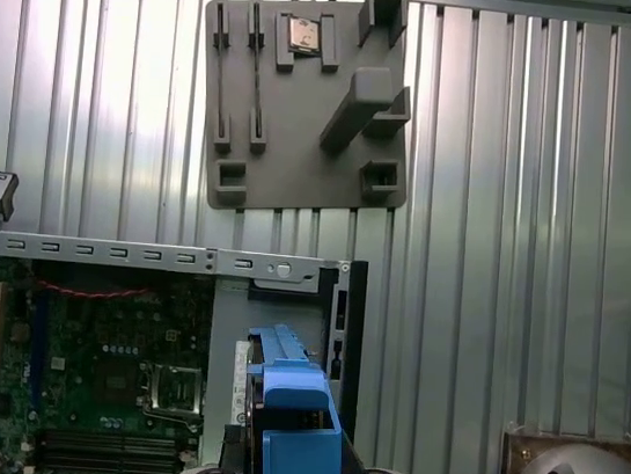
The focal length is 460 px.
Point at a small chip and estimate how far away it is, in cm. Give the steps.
Position in the image: (302, 29)
Endpoints: (304, 19), (304, 52)
Size in pixels = 52 - 19 = 33 px
Actual size ~ 3.6 cm
Distance from the camera = focal length * actual size / size in pixels = 460 * 3.6 / 33 = 50.2 cm
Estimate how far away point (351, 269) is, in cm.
30.9
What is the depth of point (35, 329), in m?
0.437
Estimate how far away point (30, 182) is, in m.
0.466
